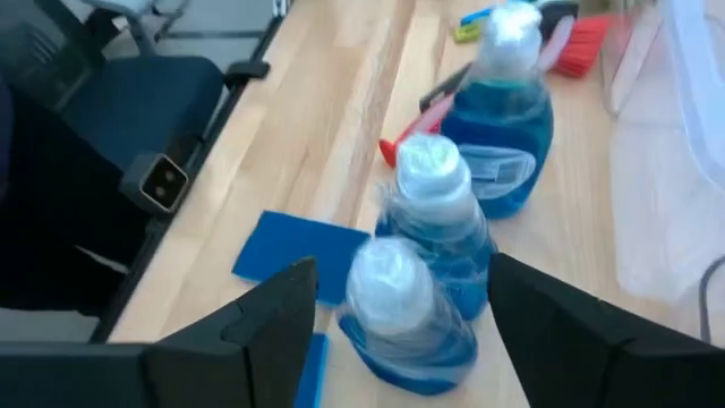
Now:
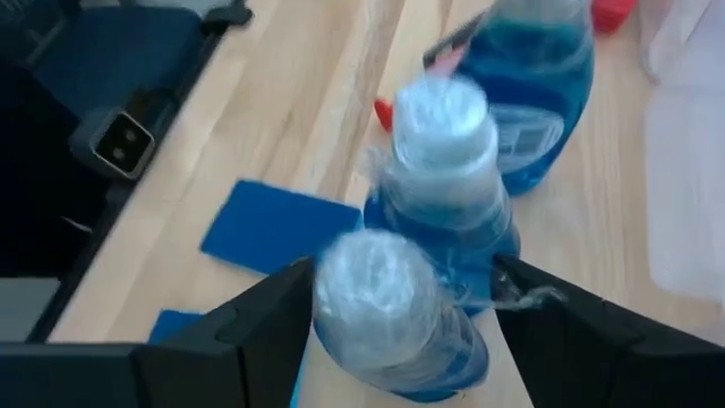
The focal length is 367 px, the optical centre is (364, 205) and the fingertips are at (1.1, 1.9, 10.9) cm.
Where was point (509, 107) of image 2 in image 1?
[488, 147]
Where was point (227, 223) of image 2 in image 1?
[254, 249]
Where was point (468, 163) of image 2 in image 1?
[450, 193]
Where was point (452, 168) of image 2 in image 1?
[439, 196]
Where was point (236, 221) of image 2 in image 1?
[263, 247]
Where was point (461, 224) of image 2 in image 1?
[450, 238]
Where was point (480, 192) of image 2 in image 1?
[462, 213]
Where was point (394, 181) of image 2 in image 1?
[398, 207]
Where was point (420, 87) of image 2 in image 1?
[414, 142]
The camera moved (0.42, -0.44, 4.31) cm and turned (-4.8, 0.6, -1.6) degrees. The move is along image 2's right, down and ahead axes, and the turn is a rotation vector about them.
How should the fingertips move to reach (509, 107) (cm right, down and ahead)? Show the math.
Same point in image 1: (488, 147)
Lens distortion: small
Corrected for the turn = (488, 147) rotated by (4.8, -0.6, 1.6) degrees = (488, 119)
Shift in x = 488 - 509 = -21 px
Pixels from centre = 488 - 364 = 124 px
Depth = (focal length * move right - pixels from centre * move ahead) / shift = (367 * 0.42 - 124 * 4.31) / (-21) = (154.14 - 534.44) / (-21) = -380.3 / (-21) = 18.1 cm
Right of the camera = (x - centre x) * depth / focal length = (509 - 364) * 18.1 / 367 = 7.2 cm
Down from the camera = (y - centre y) * depth / focal length = (107 - 205) * 18.1 / 367 = -4.8 cm
From the fingertips = (right, down, depth) - fingertips = (7.2, -4.8, 18.1) - (1.1, 1.9, 10.9) = (6.1, -6.7, 7.2) cm
Between the fingers? no
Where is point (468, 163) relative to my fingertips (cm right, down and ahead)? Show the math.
Same point in image 1: (450, 193)
Lens distortion: small
Corrected for the turn = (450, 193) rotated by (4.8, -0.6, 1.6) degrees = (447, 165)
Shift in x = 447 - 468 = -21 px
Pixels from centre = 447 - 364 = 83 px
Depth = (focal length * move right - pixels from centre * move ahead) / shift = (367 * 0.42 - 83 * 4.31) / (-21) = (154.14 - 357.73) / (-21) = -203.59 / (-21) = 9.7 cm
Right of the camera = (x - centre x) * depth / focal length = (468 - 364) * 9.7 / 367 = 2.7 cm
Down from the camera = (y - centre y) * depth / focal length = (163 - 205) * 9.7 / 367 = -1.1 cm
From the fingertips = (right, down, depth) - fingertips = (2.7, -1.1, 9.7) - (1.1, 1.9, 10.9) = (1.6, -3.0, -1.2) cm
Between the fingers? no
